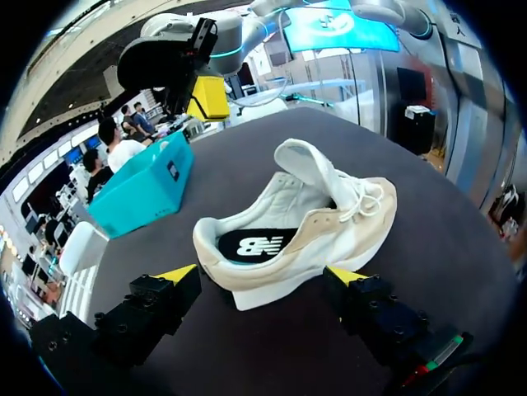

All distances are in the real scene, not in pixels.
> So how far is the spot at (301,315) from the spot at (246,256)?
About 4.0 in.
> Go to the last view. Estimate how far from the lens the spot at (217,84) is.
Somewhere near 4.6 in.
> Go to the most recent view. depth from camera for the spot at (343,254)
Its depth is about 6.7 in.
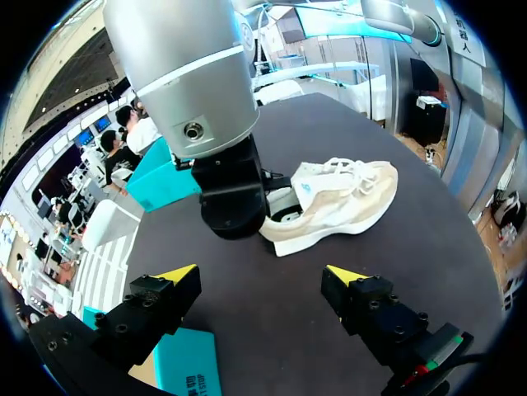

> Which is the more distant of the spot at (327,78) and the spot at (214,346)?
My answer is the spot at (327,78).
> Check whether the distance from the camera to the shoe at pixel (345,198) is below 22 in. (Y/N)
Y.
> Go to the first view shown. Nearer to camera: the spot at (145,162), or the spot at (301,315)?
The spot at (301,315) is nearer the lens.
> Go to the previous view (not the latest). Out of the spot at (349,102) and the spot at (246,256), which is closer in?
The spot at (246,256), I think.
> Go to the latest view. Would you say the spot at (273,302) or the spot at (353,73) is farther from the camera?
The spot at (353,73).
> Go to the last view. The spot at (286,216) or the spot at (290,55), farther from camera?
The spot at (290,55) is further away.
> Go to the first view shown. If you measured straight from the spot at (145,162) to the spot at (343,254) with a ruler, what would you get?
Roughly 31.6 in in a straight line.
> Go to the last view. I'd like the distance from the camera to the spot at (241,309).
10.5 in, roughly.
